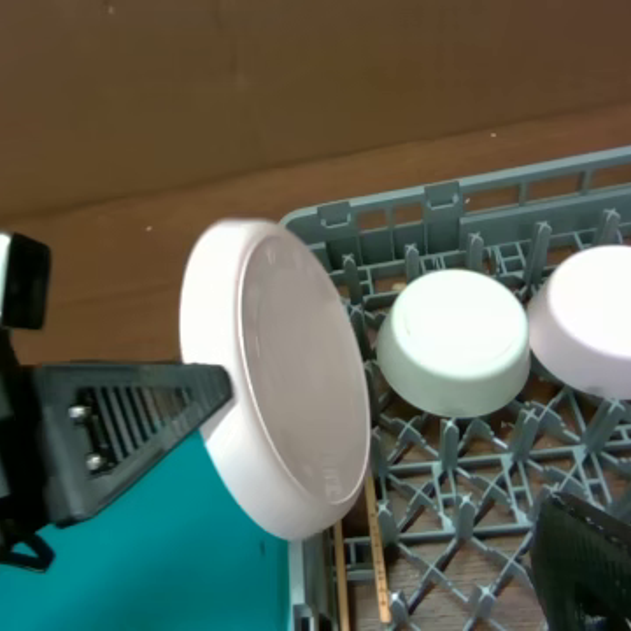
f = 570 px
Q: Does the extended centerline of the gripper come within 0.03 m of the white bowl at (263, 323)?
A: no
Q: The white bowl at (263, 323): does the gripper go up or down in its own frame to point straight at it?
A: down
